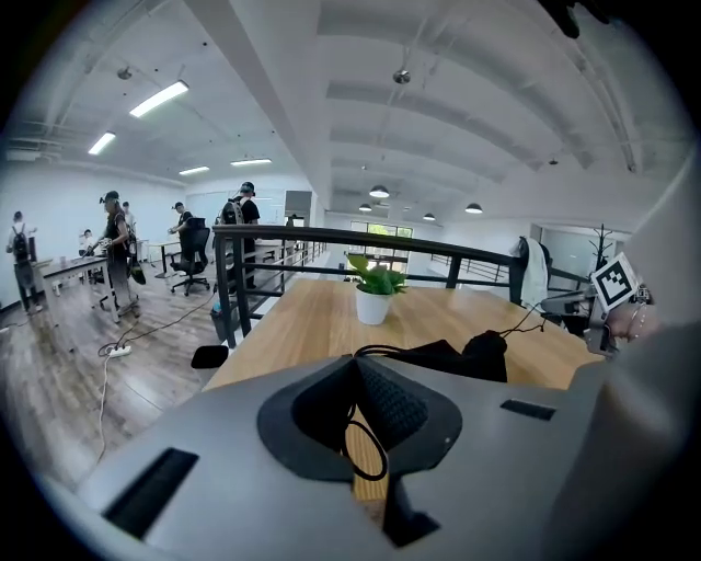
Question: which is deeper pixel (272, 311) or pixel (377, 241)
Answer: Probably pixel (377, 241).

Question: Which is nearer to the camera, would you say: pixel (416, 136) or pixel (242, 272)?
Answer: Pixel (242, 272) is nearer.

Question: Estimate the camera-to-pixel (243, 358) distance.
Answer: About 271 millimeters.

